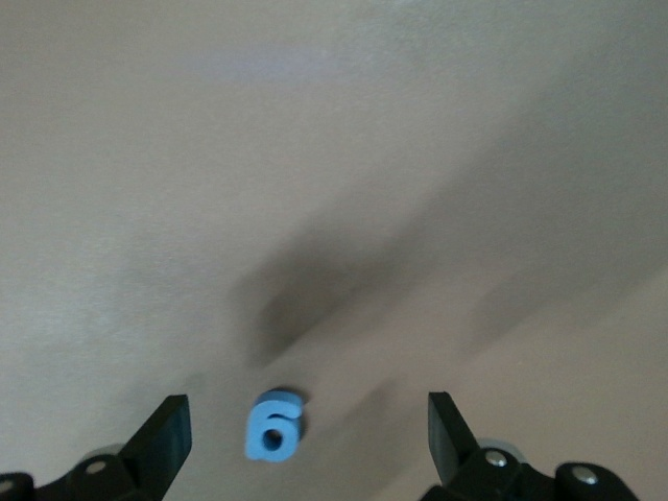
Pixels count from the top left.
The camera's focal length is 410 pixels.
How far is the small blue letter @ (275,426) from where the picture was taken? 184 mm
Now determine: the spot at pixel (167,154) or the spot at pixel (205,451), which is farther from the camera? the spot at pixel (205,451)
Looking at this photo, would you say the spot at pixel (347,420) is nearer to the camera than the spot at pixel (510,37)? no
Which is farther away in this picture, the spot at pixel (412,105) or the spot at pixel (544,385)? the spot at pixel (544,385)
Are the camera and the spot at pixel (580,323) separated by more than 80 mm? yes
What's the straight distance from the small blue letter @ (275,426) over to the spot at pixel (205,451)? 42 mm
